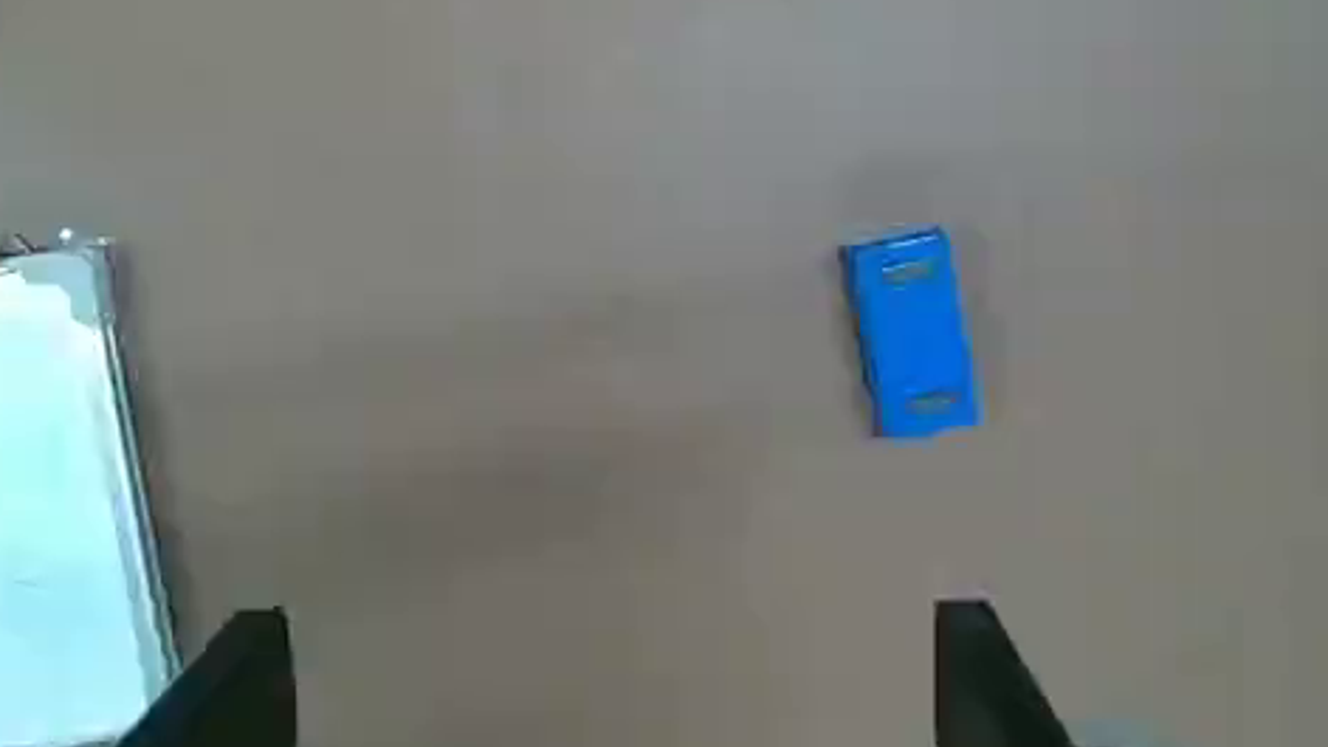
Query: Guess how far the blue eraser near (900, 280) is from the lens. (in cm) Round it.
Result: 59 cm
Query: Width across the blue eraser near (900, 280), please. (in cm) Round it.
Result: 6 cm
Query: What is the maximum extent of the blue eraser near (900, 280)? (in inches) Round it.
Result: 4 in
